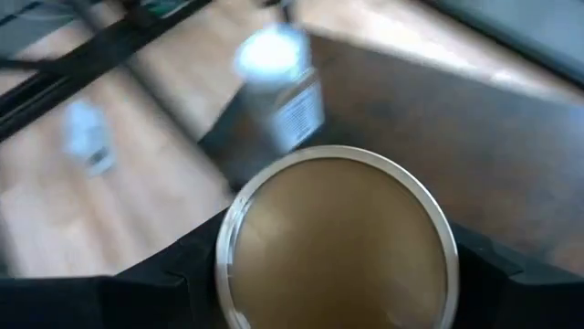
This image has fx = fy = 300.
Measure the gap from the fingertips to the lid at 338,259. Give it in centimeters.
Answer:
3.4
